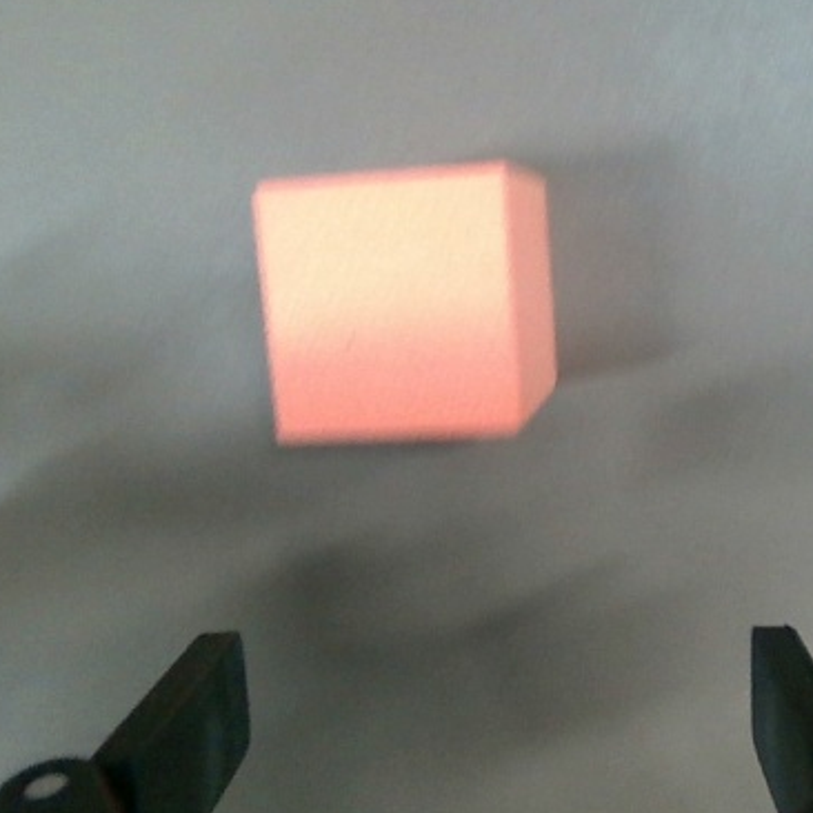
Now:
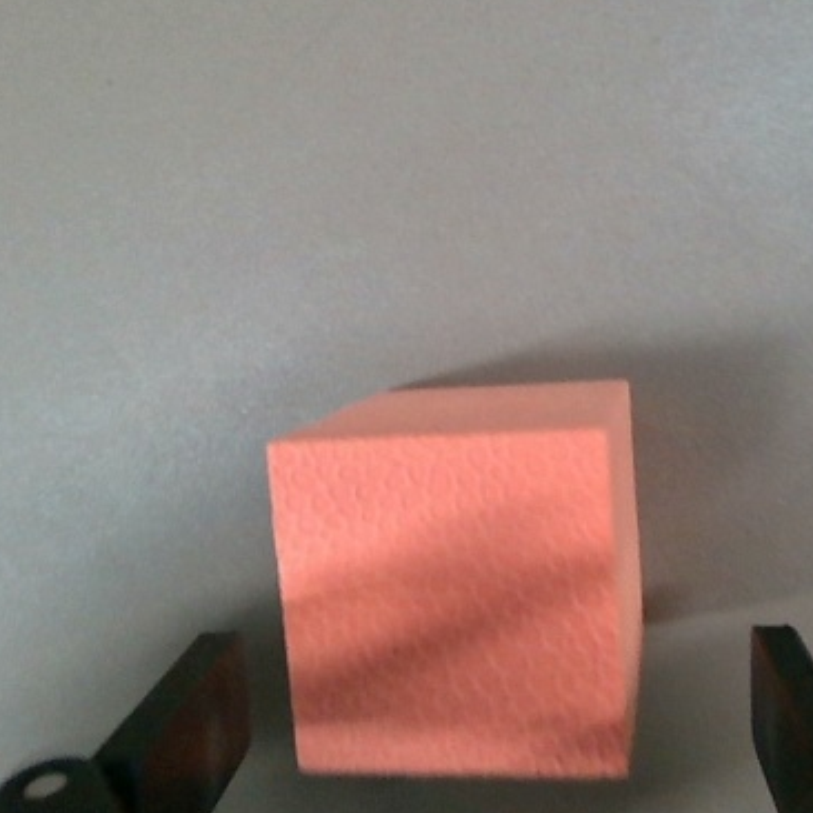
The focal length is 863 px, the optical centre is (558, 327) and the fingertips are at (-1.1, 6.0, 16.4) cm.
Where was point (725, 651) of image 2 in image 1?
[624, 406]
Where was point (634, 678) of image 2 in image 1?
[539, 400]
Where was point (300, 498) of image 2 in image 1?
[277, 228]
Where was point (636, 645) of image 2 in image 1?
[544, 379]
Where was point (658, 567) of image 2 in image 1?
[570, 335]
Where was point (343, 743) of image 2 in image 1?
[310, 416]
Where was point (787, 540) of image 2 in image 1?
[674, 314]
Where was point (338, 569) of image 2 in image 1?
[306, 284]
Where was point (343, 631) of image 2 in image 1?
[309, 327]
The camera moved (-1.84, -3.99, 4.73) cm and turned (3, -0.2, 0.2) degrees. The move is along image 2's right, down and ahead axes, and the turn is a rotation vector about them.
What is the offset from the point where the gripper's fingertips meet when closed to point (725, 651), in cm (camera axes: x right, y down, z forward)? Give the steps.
Same point in image 1: (624, 406)
Lens distortion: small
Without the rotation = (624, 406) rotated by (-3, 0.2, -0.2) degrees = (628, 452)
Disparity in y = 452 - 651 = -199 px
Pixels from centre = 452 - 327 = 125 px
Depth = (focal length * move down - pixels from centre * move ahead) / disparity = (863 * (-3.99) - 125 * 4.73) / (-199) = (-3443.37 - 591.25) / (-199) = -4034.62 / (-199) = 20.3 cm
Right of the camera = (x - centre x) * depth / focal length = (725 - 558) * 20.3 / 863 = 3.9 cm
Down from the camera = (y - centre y) * depth / focal length = (651 - 327) * 20.3 / 863 = 7.6 cm
Offset = (right, down, depth) - fingertips = (3.9, 7.6, 20.3) - (-1.1, 6.0, 16.4) = (5.0, 1.6, 3.9) cm
If I closed now, would that point be between the fingertips? no
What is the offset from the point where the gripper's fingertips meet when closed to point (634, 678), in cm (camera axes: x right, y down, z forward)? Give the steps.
Same point in image 1: (539, 400)
Lens distortion: small
Without the rotation = (539, 400) rotated by (-3, 0.2, -0.2) degrees = (542, 446)
Disparity in y = 446 - 678 = -232 px
Pixels from centre = 446 - 327 = 119 px
Depth = (focal length * move down - pixels from centre * move ahead) / disparity = (863 * (-3.99) - 119 * 4.73) / (-232) = (-3443.37 - 562.87) / (-232) = -4006.24 / (-232) = 17.3 cm
Right of the camera = (x - centre x) * depth / focal length = (634 - 558) * 17.3 / 863 = 1.5 cm
Down from the camera = (y - centre y) * depth / focal length = (678 - 327) * 17.3 / 863 = 7.0 cm
Offset = (right, down, depth) - fingertips = (1.5, 7.0, 17.3) - (-1.1, 6.0, 16.4) = (2.6, 1.0, 0.9) cm
If I closed now, would that point be between the fingertips? maybe
